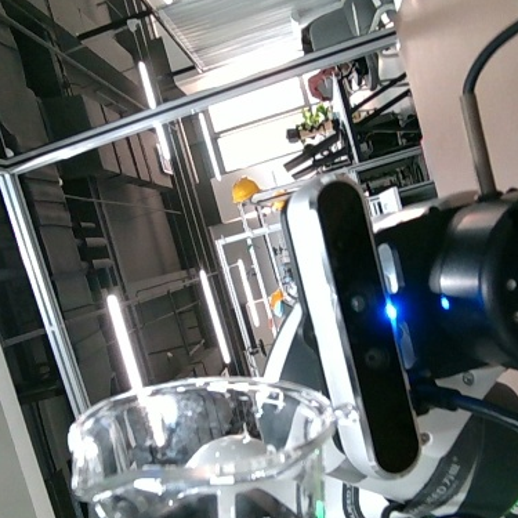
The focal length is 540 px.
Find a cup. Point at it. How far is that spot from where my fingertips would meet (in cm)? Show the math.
Where the fingertips would meet: at (231, 486), depth ≈ 16.4 cm
Cup: at (198, 473), depth ≈ 9.8 cm
Forward = object depth - fingertip depth = 9.8 - 16.4 = -6.6 cm
Right of the fingertips ≈ -0.2 cm
Down from the fingertips ≈ -2.7 cm
Total distance = √(forward² + right² + down²) = √((-6.6)² + (-0.2)² + (-2.7)²) = 7.1 cm
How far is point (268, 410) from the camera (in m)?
0.13
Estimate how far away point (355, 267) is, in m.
0.19
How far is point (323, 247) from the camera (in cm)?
19.0
